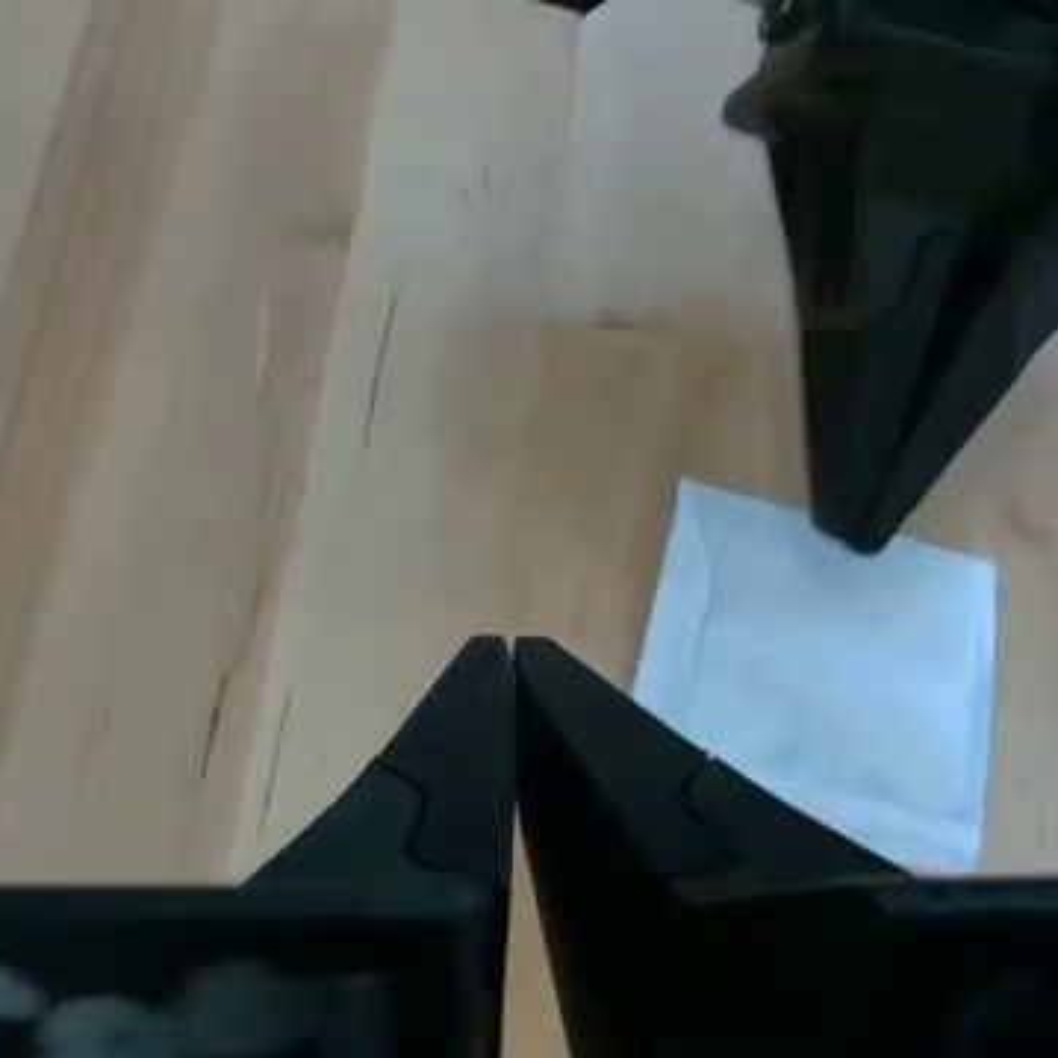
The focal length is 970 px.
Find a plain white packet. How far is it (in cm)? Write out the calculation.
Pixel: (814, 667)
Opposite edges: (647, 634), (992, 724)
Span in pixels = √((992 - 647)² + (724 - 634)²) = 357 px
Physical span ≈ 6.5 cm
Depth = focal length · physical span / span in pixels = 970 · 6.5 / 357 = 17.7 cm
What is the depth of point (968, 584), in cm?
18.5
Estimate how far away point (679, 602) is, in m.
0.18
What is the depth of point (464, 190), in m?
0.22
